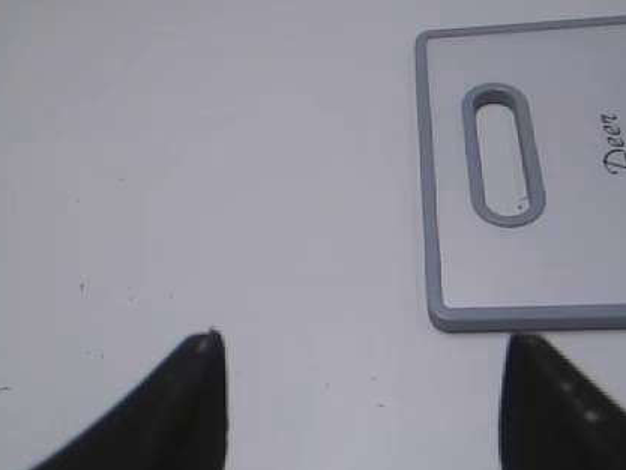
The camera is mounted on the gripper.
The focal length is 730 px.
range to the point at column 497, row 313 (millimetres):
361
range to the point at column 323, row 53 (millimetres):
509
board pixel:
column 586, row 305
